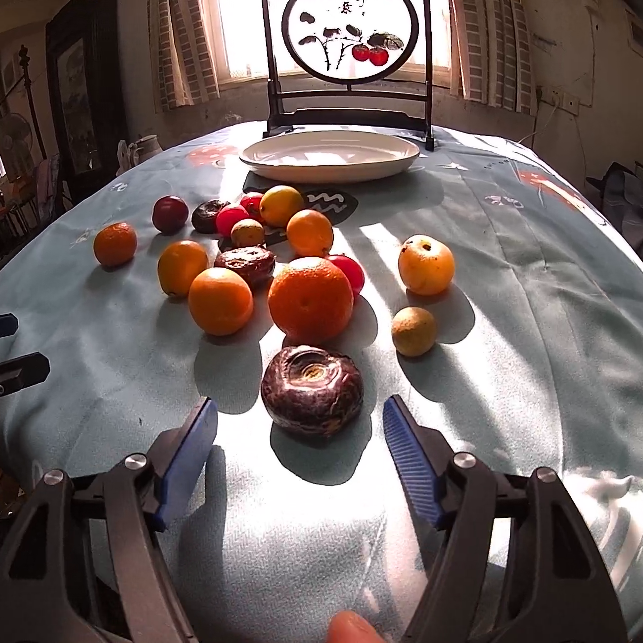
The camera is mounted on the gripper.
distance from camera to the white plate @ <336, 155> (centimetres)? 42.6 cm
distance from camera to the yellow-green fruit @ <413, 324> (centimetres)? 14.5 cm
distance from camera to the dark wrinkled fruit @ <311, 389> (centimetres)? 11.9 cm
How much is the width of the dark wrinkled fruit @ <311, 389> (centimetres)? 4.4 cm
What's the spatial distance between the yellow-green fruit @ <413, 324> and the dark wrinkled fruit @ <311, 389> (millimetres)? 64 mm
